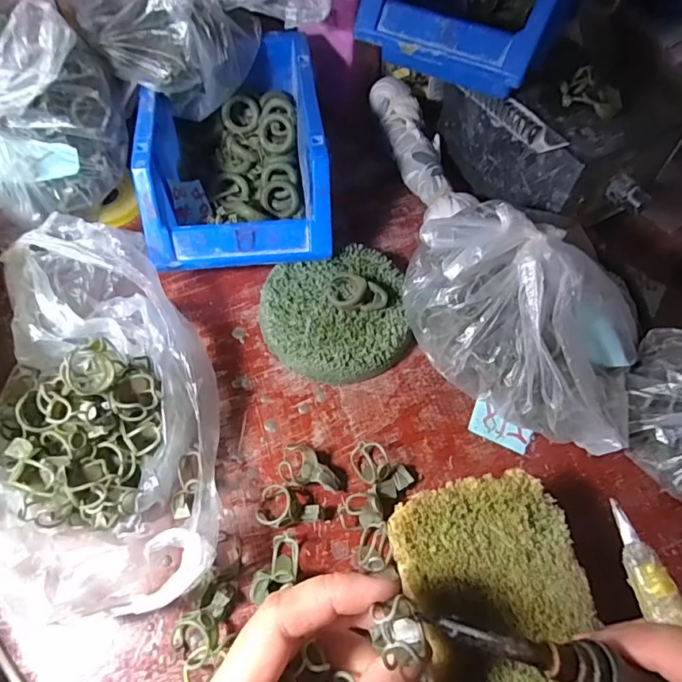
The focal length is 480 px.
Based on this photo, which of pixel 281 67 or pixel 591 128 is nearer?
pixel 591 128

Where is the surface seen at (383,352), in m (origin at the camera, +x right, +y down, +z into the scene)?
(0.028, 0.008, 0.317)

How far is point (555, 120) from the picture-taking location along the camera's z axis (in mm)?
330

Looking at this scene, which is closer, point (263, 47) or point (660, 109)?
point (660, 109)

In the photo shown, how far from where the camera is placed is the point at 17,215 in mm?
316

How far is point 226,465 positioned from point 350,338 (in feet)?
0.36

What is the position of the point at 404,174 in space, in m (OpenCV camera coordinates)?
(0.053, -0.137, 0.401)

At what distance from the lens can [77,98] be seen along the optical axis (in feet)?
1.03

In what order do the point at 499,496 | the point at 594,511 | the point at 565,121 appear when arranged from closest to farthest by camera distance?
1. the point at 499,496
2. the point at 594,511
3. the point at 565,121

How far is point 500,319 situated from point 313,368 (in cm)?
12.0

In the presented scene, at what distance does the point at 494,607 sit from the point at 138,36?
38.8 cm

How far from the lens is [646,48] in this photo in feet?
1.45

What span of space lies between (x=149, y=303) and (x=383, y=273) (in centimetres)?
15.4

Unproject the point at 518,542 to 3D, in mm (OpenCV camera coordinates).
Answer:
(90, 102, 245)

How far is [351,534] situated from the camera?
282mm

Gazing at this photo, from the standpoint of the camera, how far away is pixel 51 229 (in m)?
0.30

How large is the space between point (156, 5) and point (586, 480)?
403mm

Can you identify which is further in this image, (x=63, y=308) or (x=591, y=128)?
(x=591, y=128)

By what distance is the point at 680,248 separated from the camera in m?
0.38

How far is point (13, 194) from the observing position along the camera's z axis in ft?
1.02

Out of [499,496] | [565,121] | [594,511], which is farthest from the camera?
[565,121]

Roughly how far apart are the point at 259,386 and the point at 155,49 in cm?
22.8

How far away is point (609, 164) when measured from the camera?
1.081 ft
